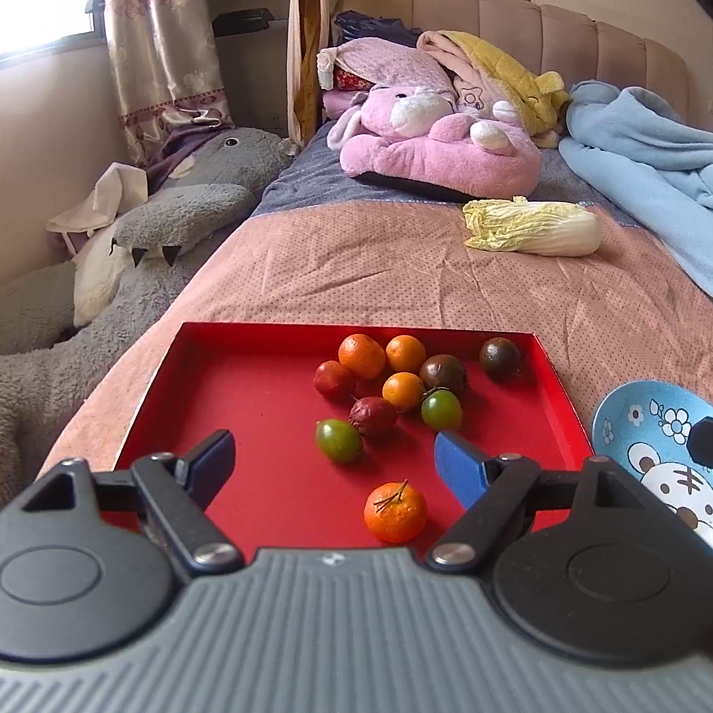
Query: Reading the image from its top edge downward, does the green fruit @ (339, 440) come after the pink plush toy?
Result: yes
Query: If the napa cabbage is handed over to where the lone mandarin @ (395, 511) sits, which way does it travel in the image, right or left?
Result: left
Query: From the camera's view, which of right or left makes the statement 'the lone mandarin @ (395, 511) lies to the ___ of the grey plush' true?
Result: right
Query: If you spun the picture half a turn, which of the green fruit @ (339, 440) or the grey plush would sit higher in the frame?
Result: the green fruit
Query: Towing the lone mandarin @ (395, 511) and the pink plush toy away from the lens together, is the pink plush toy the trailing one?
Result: no
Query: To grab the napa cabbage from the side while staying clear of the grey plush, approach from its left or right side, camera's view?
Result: right
